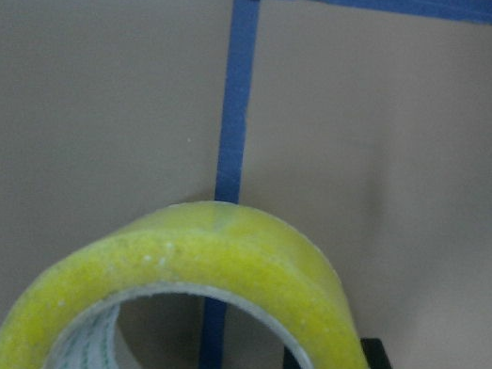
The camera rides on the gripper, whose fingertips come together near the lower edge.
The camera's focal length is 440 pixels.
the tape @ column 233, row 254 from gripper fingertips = 0.072 meters
